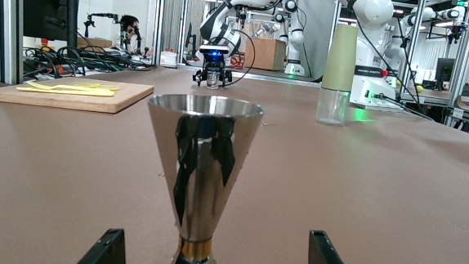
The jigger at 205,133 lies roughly 7.9 cm from the fingertips.
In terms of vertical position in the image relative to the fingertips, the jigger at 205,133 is further up.
